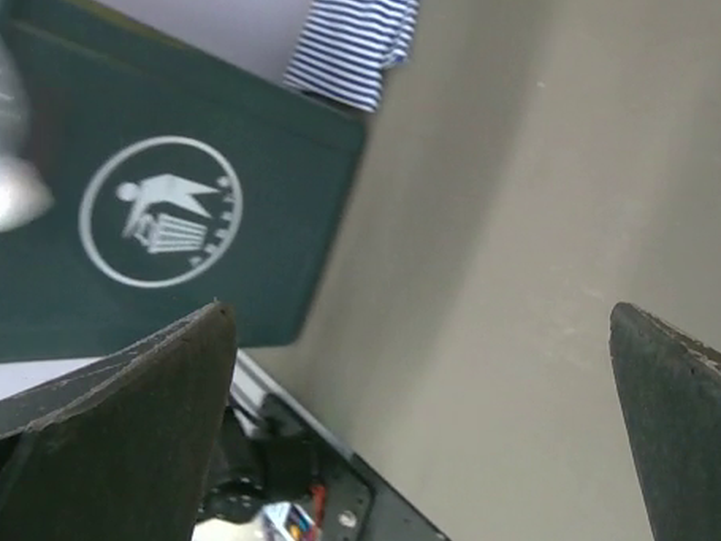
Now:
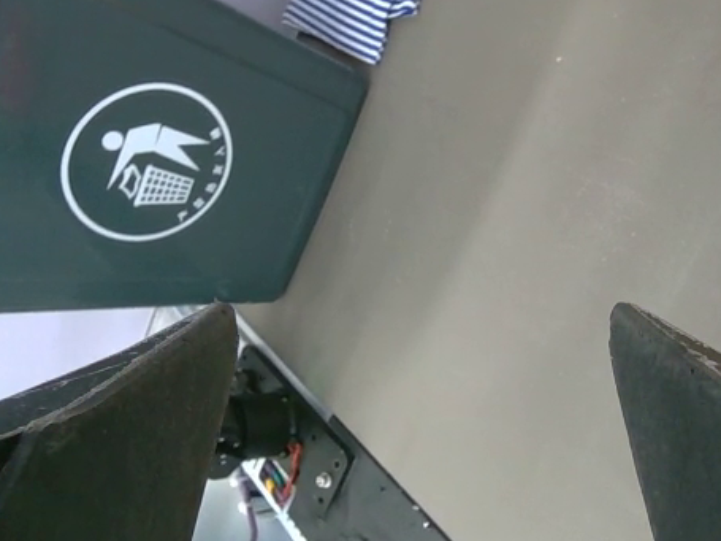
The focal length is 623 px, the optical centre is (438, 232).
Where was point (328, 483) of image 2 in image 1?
[353, 521]
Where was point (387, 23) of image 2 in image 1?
[381, 72]
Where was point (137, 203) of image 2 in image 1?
[152, 251]
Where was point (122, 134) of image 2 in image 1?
[136, 185]
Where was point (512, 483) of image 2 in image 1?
[531, 498]
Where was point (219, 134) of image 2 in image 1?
[227, 182]
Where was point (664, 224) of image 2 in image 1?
[652, 225]
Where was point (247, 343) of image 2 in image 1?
[267, 391]
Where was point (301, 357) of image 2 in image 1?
[319, 398]
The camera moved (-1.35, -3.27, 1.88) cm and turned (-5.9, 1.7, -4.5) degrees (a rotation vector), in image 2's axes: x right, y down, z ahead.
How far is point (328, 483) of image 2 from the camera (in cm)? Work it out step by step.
Same point in image 1: (353, 521)
Lens distortion: small
Corrected for the turn = (353, 521) rotated by (5.9, -1.7, 4.5) degrees = (319, 440)
Parallax in y = 440 − 483 = -43 px
Pixels from centre = 440 − 232 = 208 px
Depth = (focal length × move down − pixels from centre × move ahead) ÷ parallax = (623 × (-3.27) − 208 × 1.88) ÷ (-43) = (-2037.21 − 391.04) ÷ (-43) = -2428.25 ÷ (-43) = 56.5 cm
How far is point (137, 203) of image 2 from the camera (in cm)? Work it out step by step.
Same point in image 1: (152, 251)
Lens distortion: small
Corrected for the turn = (152, 251) rotated by (5.9, -1.7, 4.5) degrees = (130, 163)
Parallax in y = 163 − 203 = -40 px
Pixels from centre = 163 − 232 = -69 px
Depth = (focal length × move down − pixels from centre × move ahead) ÷ parallax = (623 × (-3.27) − (-69) × 1.88) ÷ (-40) = (-2037.21 − (-129.72)) ÷ (-40) = -1907.49 ÷ (-40) = 47.7 cm
